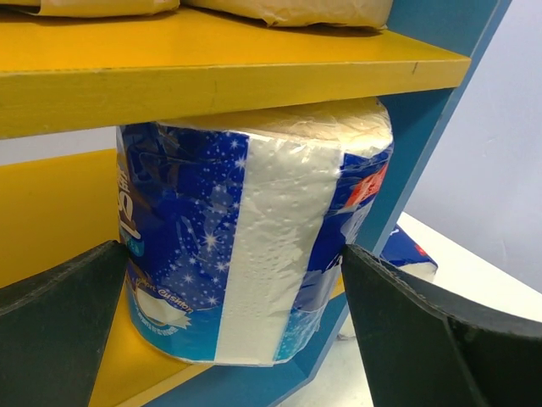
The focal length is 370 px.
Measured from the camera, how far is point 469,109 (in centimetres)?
52.4

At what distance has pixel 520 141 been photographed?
0.496 meters

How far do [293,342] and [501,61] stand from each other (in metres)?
0.491

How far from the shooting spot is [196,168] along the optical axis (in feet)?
0.342

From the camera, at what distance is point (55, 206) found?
22.1cm

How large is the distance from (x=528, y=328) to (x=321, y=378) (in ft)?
0.955

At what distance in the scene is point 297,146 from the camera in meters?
0.104

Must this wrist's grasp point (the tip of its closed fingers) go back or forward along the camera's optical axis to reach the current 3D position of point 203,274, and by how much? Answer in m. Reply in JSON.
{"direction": "back", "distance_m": 0.021}

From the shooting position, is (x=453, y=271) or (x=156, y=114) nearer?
(x=156, y=114)

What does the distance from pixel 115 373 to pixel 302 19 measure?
15.9 cm

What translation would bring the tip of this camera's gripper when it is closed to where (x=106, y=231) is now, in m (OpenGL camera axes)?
(-0.083, 0.002, -0.065)

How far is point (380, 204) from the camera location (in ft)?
0.721

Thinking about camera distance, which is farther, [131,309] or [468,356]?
[131,309]

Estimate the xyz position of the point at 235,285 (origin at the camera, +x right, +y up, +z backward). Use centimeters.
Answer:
(-1.3, -2.9, -13.1)

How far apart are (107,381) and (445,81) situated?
19.0 cm

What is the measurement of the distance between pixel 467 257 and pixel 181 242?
514mm

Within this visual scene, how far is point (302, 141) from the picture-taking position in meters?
0.105

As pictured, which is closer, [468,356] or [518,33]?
[468,356]

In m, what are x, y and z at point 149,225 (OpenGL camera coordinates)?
(-0.041, -0.007, -0.121)

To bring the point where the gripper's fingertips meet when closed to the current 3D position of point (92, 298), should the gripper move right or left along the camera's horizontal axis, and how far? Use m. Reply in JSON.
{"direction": "left", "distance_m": 0.042}

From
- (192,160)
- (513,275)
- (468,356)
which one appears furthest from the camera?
(513,275)

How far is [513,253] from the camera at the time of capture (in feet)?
1.775

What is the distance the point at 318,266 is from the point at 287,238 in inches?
0.87

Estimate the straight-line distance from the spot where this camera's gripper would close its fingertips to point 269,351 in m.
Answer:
0.049

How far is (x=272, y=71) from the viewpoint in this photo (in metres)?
0.094

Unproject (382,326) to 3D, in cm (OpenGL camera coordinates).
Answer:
(3.2, -3.5, -10.8)

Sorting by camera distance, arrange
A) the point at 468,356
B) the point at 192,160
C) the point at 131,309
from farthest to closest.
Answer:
the point at 131,309, the point at 192,160, the point at 468,356
